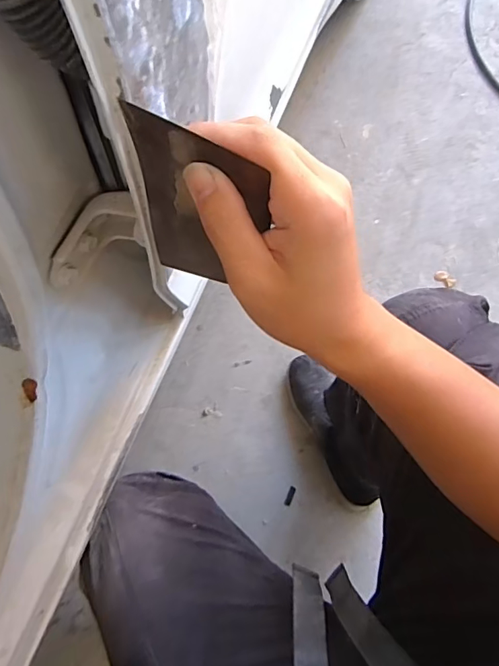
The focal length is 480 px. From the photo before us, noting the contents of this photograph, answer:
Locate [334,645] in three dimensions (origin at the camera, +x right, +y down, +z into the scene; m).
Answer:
(0.084, 0.298, 0.490)

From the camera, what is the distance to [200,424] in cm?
84.9

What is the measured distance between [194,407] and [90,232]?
1.683ft

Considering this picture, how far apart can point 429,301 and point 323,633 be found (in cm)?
34.4

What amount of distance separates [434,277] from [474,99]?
1.573ft

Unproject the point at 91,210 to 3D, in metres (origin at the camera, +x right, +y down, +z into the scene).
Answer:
(-0.122, -0.097, 0.374)

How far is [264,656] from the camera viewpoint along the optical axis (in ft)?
1.643

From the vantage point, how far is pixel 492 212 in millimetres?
984

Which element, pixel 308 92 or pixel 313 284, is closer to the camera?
pixel 313 284

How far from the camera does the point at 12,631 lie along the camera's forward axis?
1.716ft

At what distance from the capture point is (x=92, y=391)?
524 millimetres

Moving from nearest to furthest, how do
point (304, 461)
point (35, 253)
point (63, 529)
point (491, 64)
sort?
point (35, 253)
point (63, 529)
point (304, 461)
point (491, 64)

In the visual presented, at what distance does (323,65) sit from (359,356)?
1.023 m

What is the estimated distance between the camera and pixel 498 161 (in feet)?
3.343

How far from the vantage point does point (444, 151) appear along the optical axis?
1.025 meters

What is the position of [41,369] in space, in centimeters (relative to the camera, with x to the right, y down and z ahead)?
(-16.8, 2.7, 40.7)

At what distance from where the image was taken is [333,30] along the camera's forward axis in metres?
1.100

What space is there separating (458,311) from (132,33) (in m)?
0.327

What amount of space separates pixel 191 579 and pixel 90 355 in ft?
0.847

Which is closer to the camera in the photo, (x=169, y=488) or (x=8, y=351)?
(x=8, y=351)

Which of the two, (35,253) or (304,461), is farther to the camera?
(304,461)

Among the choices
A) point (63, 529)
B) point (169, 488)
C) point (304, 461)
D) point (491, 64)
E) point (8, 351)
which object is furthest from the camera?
point (491, 64)

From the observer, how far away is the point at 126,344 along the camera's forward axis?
0.559 metres
